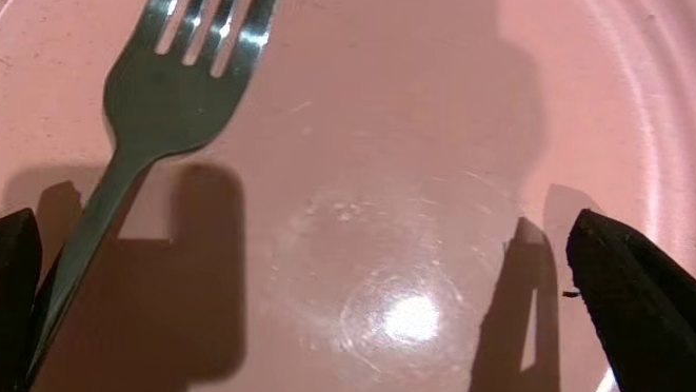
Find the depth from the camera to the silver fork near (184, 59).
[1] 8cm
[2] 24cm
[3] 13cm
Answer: 3
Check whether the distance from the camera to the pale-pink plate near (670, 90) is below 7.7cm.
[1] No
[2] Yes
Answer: 1
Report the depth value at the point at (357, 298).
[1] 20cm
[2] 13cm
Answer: 2
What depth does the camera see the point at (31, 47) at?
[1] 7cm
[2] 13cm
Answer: 2
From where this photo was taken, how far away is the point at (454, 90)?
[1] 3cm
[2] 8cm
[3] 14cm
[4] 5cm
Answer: 3
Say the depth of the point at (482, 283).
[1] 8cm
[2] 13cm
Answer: 2
